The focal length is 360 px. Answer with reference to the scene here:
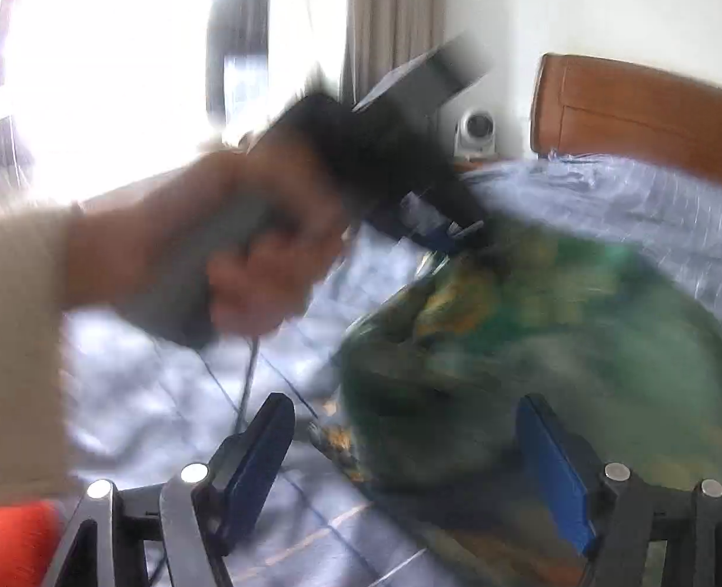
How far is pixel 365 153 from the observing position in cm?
12.4

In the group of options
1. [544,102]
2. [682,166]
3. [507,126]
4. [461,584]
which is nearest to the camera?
[461,584]

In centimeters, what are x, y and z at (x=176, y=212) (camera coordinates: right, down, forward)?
(-6.6, -2.8, 11.6)

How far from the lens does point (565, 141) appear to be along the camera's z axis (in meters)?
1.48

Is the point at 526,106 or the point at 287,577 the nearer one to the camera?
the point at 287,577

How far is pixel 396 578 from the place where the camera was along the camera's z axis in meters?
0.16

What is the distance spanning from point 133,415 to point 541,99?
199.7cm

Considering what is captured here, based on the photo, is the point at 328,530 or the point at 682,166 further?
the point at 682,166

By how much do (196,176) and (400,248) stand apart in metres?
0.45

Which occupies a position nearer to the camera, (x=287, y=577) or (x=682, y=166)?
(x=287, y=577)

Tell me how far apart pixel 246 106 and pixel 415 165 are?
114.79 inches

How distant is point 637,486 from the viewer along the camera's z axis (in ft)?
0.17

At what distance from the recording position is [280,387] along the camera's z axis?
11.72 inches

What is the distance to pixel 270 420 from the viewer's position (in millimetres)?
97

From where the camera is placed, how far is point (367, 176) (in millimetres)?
129

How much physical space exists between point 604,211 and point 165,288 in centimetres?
98.2

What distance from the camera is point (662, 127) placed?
105.4 cm

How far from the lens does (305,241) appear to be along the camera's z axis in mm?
140

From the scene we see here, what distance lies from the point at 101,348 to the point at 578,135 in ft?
6.23

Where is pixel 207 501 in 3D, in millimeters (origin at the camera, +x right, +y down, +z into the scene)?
(-35, 45, 66)

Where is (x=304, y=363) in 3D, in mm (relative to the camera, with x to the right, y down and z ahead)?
(-52, 63, 326)

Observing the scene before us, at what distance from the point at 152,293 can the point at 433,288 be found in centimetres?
15.4

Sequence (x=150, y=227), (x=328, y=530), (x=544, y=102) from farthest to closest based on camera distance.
(x=544, y=102), (x=328, y=530), (x=150, y=227)
